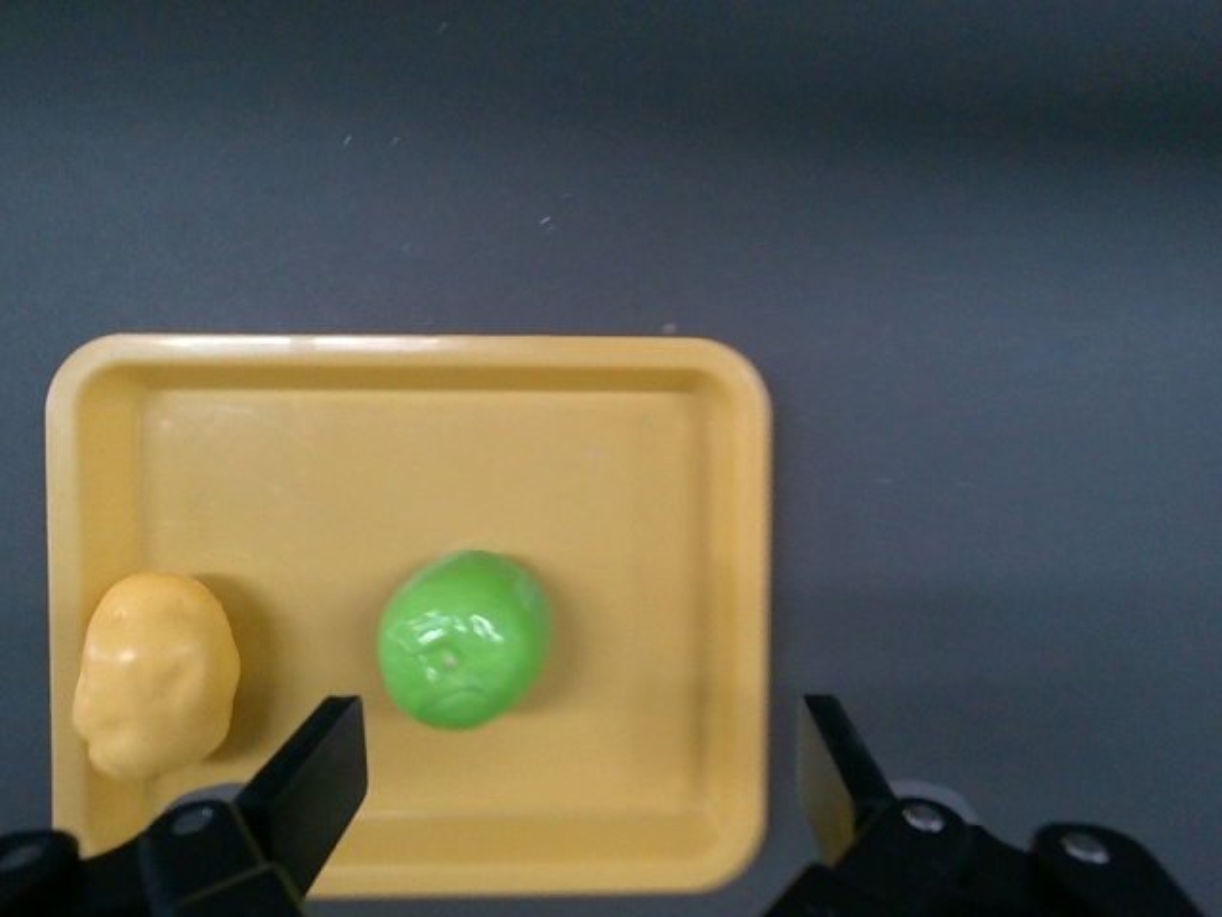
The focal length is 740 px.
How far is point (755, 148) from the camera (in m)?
0.374
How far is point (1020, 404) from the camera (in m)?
0.384
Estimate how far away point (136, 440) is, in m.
0.365
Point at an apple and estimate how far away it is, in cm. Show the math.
Pixel: (464, 639)
Endpoints: (426, 565), (501, 714)
Size in the image = sqrt((501 - 426)**2 + (714 - 565)**2) = 167 px
Physical size ~ 7.4 cm
Depth = focal length * physical size / size in the image = 740 * 7.4 / 167 = 32.8 cm
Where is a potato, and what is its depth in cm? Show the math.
Pixel: (157, 673)
Endpoints: (140, 780), (177, 575)
Size in the image = sqrt((177 - 140)**2 + (780 - 575)**2) = 208 px
Physical size ~ 9.2 cm
Depth = focal length * physical size / size in the image = 740 * 9.2 / 208 = 32.7 cm
